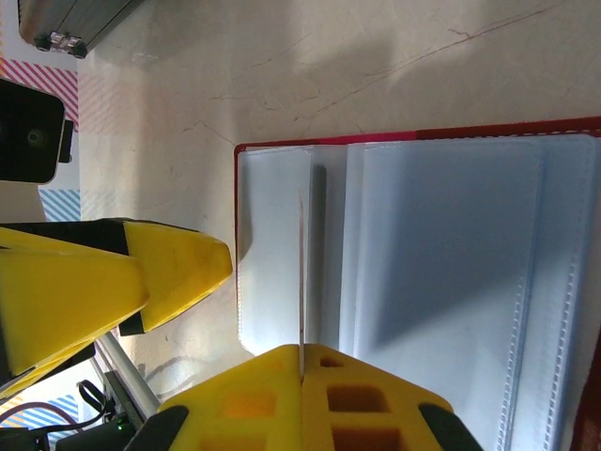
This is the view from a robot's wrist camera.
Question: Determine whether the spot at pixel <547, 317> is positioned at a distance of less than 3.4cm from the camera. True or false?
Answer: false

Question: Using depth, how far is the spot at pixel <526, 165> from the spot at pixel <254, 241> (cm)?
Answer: about 11.5cm

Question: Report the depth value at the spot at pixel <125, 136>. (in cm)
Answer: about 34.4cm

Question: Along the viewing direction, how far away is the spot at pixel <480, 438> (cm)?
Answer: about 9.8cm

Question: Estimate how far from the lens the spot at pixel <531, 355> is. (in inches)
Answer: about 3.4in

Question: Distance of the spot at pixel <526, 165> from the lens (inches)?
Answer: about 3.4in

